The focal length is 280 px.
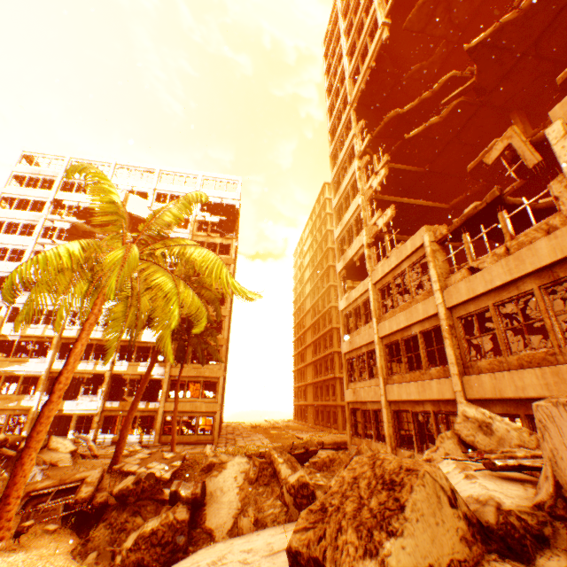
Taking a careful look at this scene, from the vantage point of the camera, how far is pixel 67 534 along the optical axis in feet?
24.2

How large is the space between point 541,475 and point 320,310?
4037 centimetres

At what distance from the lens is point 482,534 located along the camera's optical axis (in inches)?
101

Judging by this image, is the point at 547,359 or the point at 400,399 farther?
the point at 400,399

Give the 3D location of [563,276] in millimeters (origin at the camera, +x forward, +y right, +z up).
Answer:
(6672, 6599, 156)

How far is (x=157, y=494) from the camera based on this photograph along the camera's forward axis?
7.99 meters

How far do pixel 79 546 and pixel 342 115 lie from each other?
28556 mm

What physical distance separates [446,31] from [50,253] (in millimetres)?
24327

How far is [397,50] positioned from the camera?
838 inches

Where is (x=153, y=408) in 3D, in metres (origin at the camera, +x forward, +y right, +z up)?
(25.06, -11.47, -11.08)

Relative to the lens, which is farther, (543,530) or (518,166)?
(518,166)

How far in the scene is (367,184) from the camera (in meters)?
18.0

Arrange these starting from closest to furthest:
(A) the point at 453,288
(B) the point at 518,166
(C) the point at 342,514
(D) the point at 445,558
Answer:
(D) the point at 445,558
(C) the point at 342,514
(A) the point at 453,288
(B) the point at 518,166

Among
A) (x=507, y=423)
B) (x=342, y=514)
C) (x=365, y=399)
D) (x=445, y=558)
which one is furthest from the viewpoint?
(x=365, y=399)

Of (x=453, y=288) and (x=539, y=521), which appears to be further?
(x=453, y=288)

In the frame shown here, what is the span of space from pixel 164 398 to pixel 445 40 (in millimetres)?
34134

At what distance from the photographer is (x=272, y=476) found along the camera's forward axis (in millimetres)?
7820

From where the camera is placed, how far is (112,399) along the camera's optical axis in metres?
38.7

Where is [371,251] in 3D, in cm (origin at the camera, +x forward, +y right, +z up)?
(1659, 516, 189)

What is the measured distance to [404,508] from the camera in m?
2.50

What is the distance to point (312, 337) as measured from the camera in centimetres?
4631

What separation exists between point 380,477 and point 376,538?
578mm

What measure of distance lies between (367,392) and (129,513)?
11812mm
